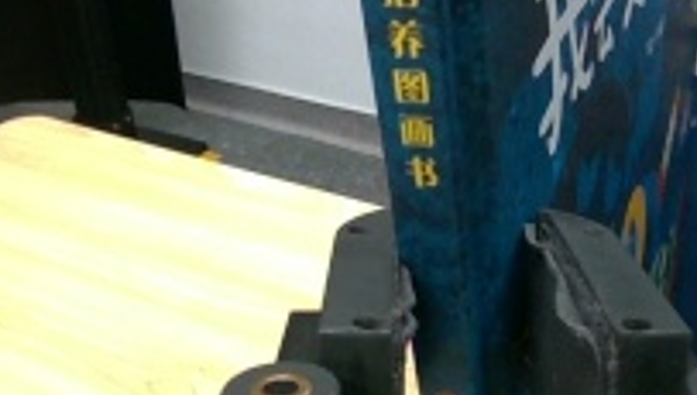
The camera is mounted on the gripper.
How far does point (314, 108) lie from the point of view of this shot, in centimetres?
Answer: About 175.0 cm.
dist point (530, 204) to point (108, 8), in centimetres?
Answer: That's roughly 156.9 cm.
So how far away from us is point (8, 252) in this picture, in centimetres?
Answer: About 46.2 cm.
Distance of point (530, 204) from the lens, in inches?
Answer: 3.8 in, roughly.
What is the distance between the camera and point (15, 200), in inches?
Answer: The camera is 20.1 in from point (15, 200).
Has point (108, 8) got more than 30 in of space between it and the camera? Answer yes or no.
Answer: yes
